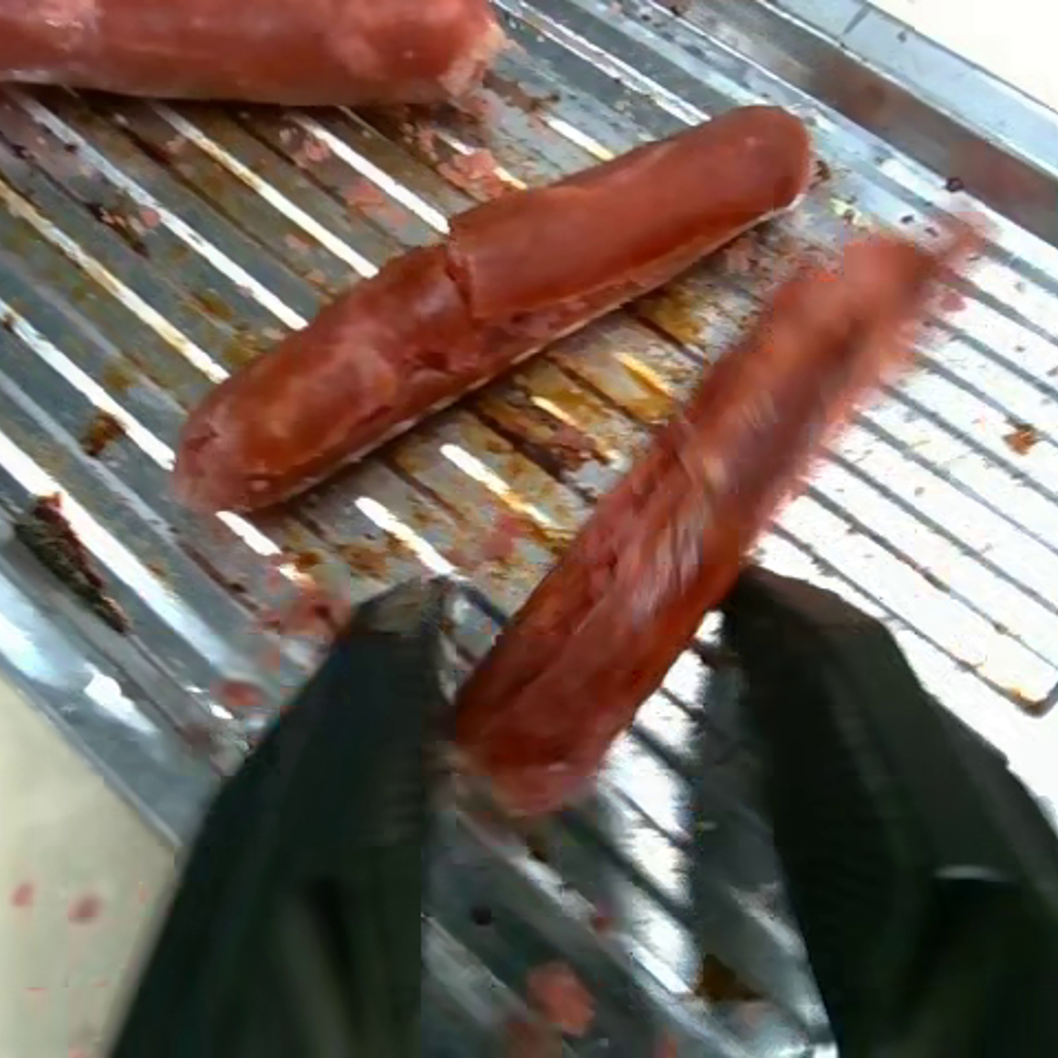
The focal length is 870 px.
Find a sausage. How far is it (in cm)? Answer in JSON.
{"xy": [530, 265], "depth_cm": 10.7}
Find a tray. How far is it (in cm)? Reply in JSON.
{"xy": [1043, 505], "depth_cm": 11.8}
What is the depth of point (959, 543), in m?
0.116
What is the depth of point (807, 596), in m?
0.087
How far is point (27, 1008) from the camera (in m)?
0.096
